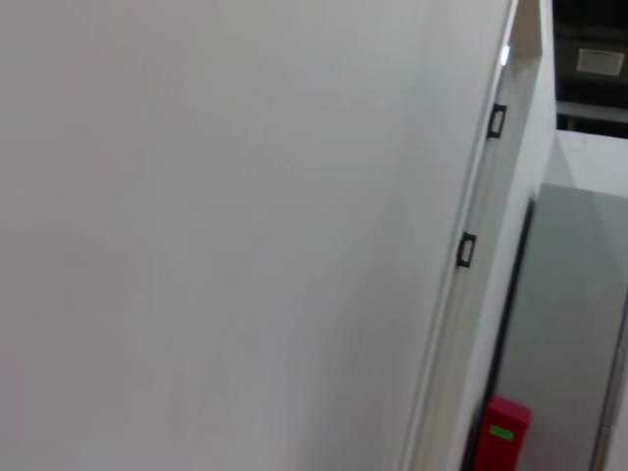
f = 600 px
distance between point (207, 183) and the red box at (499, 432) (m)	2.53
lens-to-red box at (499, 432) distance (m)	2.63
point (615, 209) or point (580, 21) in front	point (615, 209)
